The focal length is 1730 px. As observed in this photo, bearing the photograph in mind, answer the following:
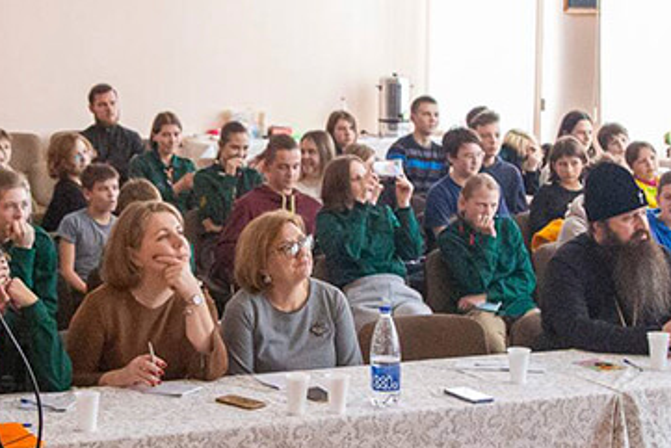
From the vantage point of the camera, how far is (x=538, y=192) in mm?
8946

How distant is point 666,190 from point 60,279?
2.47 m

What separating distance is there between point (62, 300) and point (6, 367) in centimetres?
207

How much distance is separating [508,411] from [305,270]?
89 centimetres

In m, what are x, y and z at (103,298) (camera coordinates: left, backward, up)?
(0.66, -4.98, -0.21)

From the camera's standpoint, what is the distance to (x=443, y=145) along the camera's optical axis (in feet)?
28.8

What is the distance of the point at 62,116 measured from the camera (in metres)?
13.0

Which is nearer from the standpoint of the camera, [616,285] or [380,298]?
[616,285]

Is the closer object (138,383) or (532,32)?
(138,383)

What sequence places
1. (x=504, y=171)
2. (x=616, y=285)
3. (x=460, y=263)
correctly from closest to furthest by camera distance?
(x=616, y=285)
(x=460, y=263)
(x=504, y=171)

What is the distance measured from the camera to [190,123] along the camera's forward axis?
44.2ft

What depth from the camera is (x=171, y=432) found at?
13.9 ft

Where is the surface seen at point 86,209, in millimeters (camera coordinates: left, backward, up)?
(1079, -7639, 63)

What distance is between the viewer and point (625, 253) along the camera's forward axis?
535 centimetres

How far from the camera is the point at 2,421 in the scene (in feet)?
14.0

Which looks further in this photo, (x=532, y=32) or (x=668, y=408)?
(x=532, y=32)

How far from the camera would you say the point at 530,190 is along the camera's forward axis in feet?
31.8

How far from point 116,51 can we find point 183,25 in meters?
0.56

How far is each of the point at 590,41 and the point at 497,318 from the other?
570cm

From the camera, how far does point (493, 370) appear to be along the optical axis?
16.3ft

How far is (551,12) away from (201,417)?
28.4ft

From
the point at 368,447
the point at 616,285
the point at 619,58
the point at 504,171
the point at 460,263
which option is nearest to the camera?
the point at 368,447

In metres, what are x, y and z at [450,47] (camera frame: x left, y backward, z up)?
(-0.93, -13.87, 1.42)
